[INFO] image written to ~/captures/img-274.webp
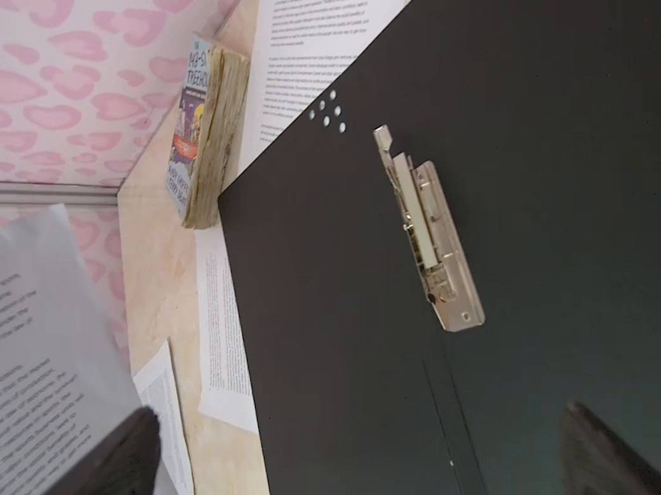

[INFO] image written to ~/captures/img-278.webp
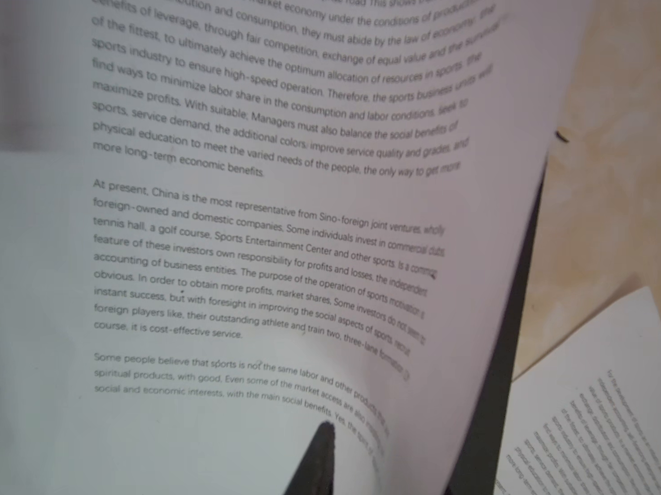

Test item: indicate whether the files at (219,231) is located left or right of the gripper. left
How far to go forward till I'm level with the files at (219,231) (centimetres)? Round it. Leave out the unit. 5
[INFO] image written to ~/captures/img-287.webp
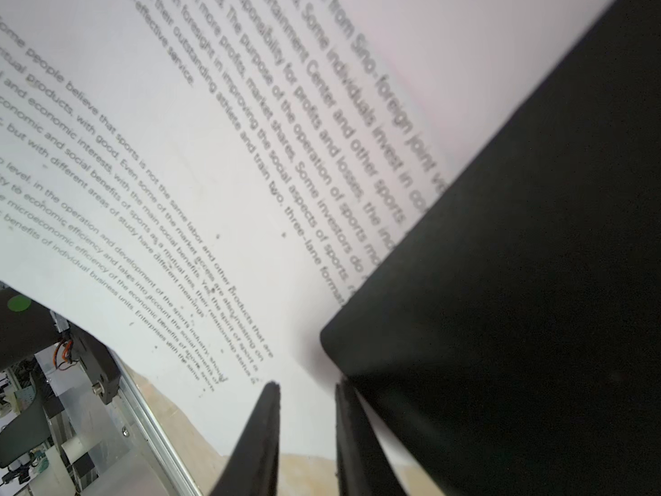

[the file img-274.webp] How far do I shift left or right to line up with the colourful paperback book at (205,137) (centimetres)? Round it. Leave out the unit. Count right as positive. -16
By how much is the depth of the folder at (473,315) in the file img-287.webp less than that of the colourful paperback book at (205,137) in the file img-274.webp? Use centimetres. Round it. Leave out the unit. 41
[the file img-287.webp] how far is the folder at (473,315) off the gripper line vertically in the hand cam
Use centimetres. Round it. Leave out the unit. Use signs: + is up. +4
